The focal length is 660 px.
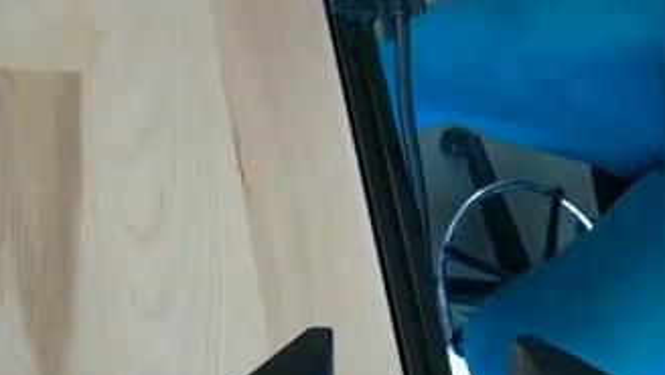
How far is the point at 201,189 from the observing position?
241 millimetres

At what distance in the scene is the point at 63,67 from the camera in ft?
0.771

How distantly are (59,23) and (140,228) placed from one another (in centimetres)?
7.8

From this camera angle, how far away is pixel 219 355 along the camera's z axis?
0.222 m

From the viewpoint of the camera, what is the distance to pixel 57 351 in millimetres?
201

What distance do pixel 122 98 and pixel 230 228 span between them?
0.059 metres

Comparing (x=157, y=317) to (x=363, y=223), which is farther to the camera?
(x=363, y=223)

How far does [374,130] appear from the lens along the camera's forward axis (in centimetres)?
28.3

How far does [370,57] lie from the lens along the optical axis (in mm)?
293

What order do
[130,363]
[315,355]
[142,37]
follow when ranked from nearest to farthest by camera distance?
[315,355]
[130,363]
[142,37]

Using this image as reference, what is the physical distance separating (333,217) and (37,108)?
4.40 inches

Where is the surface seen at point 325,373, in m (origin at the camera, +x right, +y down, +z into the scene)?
(-0.001, 0.026, 0.089)

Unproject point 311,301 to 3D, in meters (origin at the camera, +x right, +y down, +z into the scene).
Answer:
(-0.008, 0.043, 0.245)

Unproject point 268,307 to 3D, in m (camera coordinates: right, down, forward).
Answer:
(-0.023, 0.044, 0.237)

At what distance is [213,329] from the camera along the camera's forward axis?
0.225 m

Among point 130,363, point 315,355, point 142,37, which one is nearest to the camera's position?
point 315,355

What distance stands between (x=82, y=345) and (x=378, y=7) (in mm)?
179

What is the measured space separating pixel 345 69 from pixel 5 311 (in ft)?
0.532

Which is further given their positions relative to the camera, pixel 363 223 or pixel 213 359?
pixel 363 223

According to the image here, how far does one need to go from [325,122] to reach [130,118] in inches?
3.07

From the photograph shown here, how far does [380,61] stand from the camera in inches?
11.53

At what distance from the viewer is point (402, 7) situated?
0.268 m
